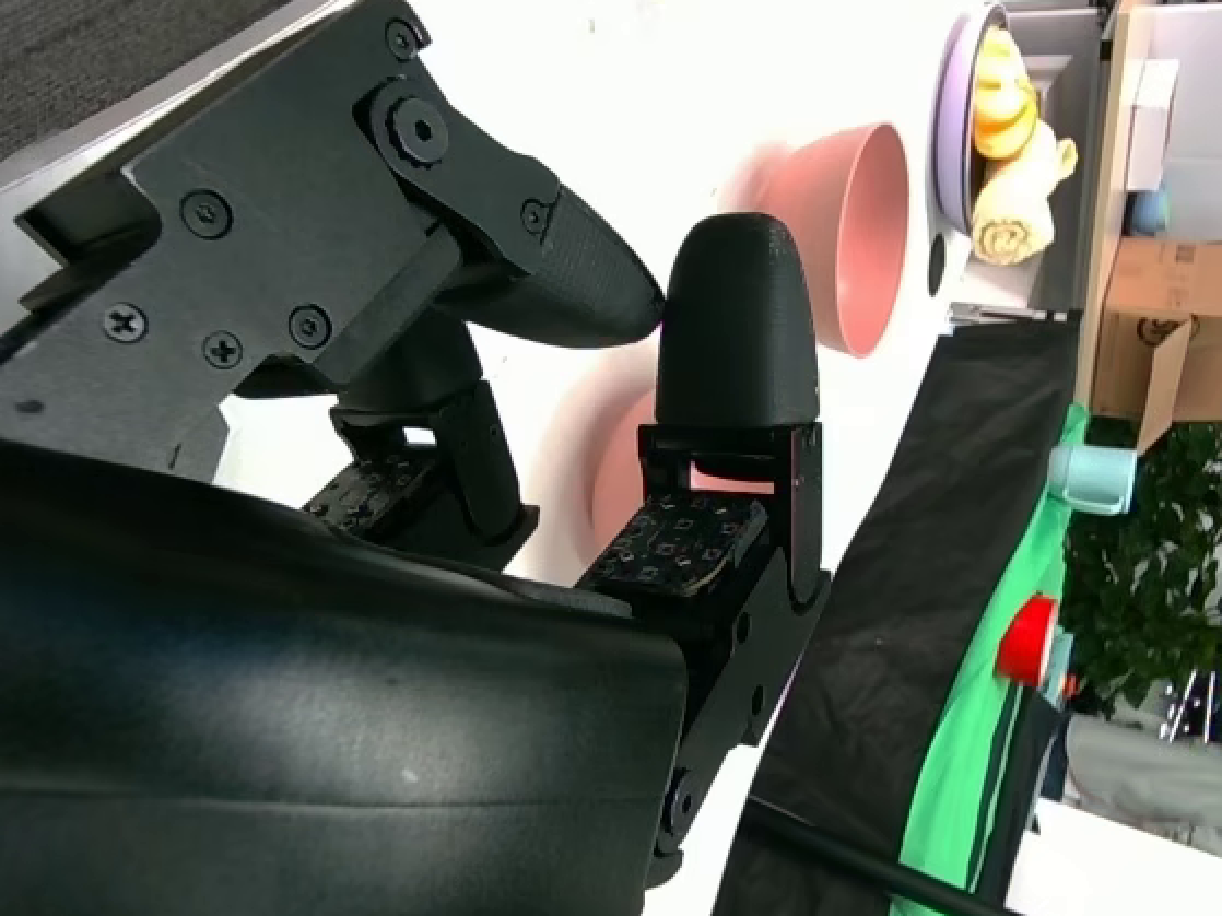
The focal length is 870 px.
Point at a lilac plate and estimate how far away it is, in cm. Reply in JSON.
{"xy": [954, 169], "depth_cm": 66.1}
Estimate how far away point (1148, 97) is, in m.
1.726
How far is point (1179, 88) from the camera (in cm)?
182.6
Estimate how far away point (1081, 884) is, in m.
1.734
